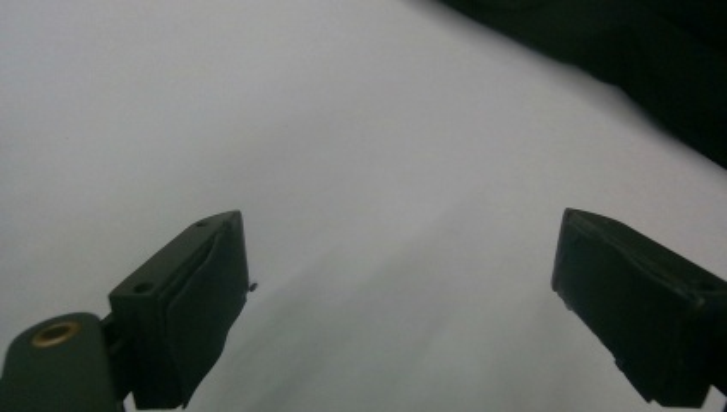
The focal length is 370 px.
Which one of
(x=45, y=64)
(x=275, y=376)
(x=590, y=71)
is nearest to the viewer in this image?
(x=275, y=376)

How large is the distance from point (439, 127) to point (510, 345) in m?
0.10

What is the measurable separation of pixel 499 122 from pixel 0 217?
0.20 metres

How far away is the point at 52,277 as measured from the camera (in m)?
0.12

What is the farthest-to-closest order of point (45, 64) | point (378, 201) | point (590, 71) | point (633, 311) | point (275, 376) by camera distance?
point (590, 71)
point (45, 64)
point (378, 201)
point (275, 376)
point (633, 311)

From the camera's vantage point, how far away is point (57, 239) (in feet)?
0.42

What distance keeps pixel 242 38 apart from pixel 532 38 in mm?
158

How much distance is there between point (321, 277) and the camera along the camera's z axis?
5.10 inches

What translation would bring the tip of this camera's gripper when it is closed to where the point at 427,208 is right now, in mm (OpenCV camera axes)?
(16, -7, 34)

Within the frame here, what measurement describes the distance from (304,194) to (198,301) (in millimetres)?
79

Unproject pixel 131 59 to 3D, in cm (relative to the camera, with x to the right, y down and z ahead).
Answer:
(-11.2, -7.1, 17.8)

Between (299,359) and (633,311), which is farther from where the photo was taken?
(299,359)

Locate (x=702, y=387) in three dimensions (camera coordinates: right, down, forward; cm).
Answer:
(5.7, 3.0, 6.3)

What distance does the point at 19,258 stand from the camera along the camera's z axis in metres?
0.12

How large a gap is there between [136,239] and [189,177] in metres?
0.03

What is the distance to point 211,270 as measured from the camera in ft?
0.25

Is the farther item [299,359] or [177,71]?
[177,71]

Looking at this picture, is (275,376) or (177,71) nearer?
(275,376)

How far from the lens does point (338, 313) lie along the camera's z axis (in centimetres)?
12.4

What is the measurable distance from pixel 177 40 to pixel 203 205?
4.03 inches

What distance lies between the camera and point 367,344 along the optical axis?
4.70 inches

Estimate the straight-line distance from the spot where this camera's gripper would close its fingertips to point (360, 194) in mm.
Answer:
39

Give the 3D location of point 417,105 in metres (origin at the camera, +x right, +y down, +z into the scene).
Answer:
(0.026, -0.048, 0.178)

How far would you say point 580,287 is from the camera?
85mm

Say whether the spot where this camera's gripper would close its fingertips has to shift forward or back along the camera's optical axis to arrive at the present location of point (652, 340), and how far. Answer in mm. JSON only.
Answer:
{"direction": "back", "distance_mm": 47}

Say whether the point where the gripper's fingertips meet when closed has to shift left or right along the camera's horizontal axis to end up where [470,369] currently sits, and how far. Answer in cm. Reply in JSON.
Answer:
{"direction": "right", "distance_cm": 2.4}

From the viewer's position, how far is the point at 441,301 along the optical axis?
0.13 metres
